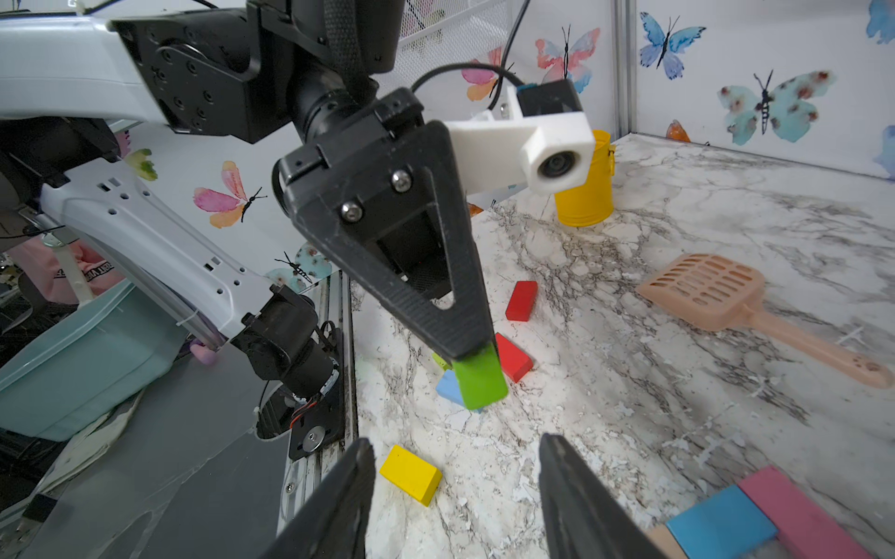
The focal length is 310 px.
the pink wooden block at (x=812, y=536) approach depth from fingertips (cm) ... 4.7
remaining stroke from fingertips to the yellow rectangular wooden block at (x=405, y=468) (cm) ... 14.1
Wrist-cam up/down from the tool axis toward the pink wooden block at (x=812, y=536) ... down
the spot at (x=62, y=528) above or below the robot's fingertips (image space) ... below
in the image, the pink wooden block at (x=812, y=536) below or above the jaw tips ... below
